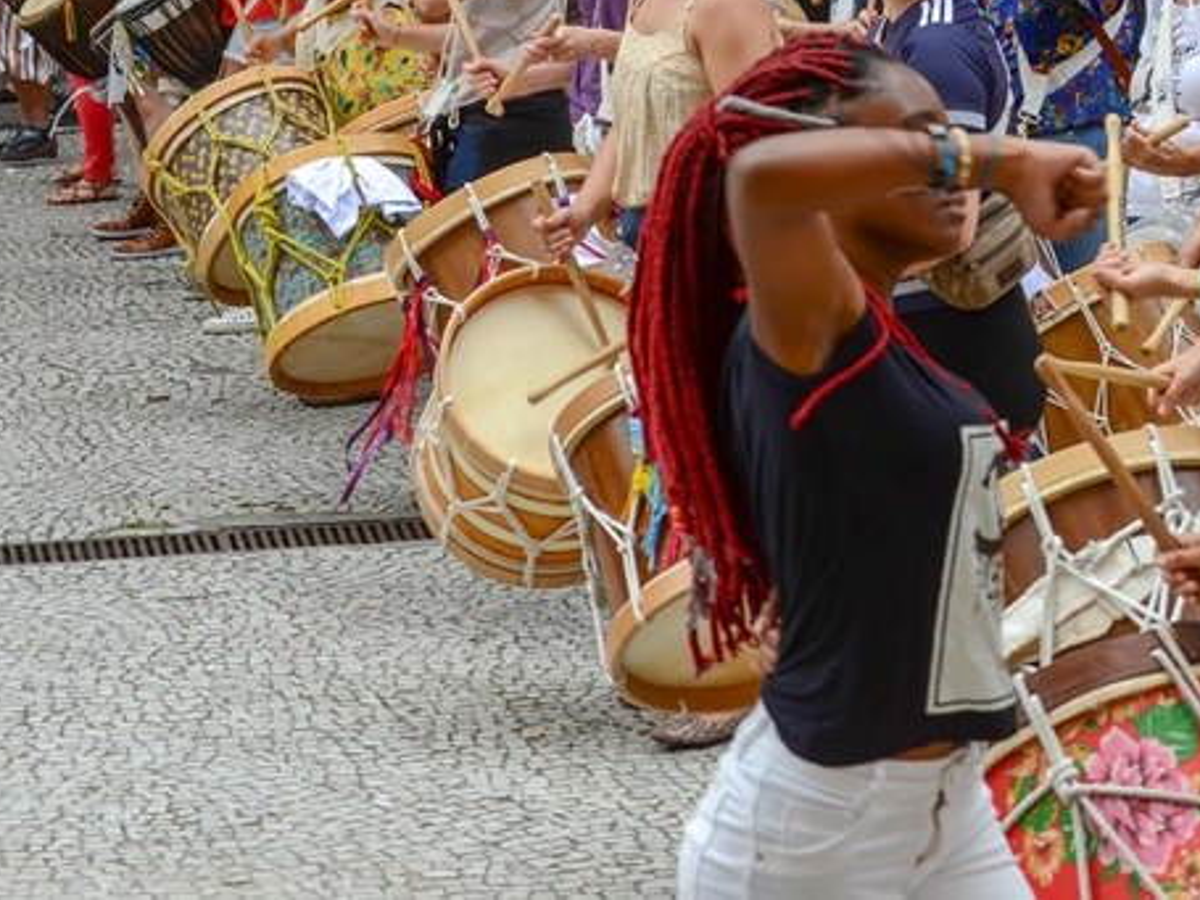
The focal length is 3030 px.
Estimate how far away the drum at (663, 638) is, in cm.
502.7
